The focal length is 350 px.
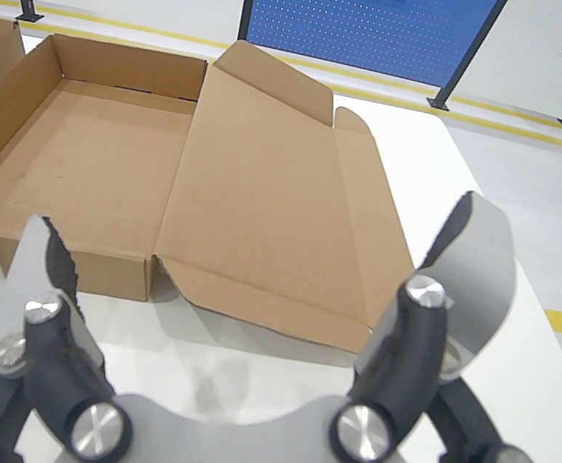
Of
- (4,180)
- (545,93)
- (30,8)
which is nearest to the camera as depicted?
(4,180)

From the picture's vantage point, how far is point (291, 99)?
0.49m

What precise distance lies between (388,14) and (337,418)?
2.56 m

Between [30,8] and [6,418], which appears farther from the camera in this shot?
[30,8]

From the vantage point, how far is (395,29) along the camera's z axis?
2.19 meters

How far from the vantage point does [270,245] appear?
0.32 m

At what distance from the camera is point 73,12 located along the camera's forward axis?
2.11 m

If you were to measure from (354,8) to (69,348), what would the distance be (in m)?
2.52

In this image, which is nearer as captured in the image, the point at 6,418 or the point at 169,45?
the point at 6,418

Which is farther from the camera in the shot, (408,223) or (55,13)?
(55,13)

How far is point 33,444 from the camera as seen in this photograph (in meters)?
0.21

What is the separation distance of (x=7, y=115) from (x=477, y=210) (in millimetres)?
452

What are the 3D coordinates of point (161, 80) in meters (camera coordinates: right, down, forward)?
(-0.165, -0.211, 0.458)

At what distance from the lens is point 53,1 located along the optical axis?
2040 mm

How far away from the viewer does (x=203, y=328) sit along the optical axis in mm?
296

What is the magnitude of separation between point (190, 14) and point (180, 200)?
7.775 feet

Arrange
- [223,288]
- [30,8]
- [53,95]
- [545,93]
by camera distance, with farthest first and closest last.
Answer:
1. [545,93]
2. [30,8]
3. [53,95]
4. [223,288]

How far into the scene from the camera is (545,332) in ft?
1.29

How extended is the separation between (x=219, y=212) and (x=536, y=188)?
2348 mm

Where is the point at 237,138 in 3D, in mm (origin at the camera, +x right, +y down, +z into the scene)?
(-47, -103, 380)

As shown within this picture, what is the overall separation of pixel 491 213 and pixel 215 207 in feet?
0.78

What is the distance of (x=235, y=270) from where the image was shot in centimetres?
28.4

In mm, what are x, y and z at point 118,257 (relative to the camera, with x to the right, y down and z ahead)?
(-117, 20, 244)
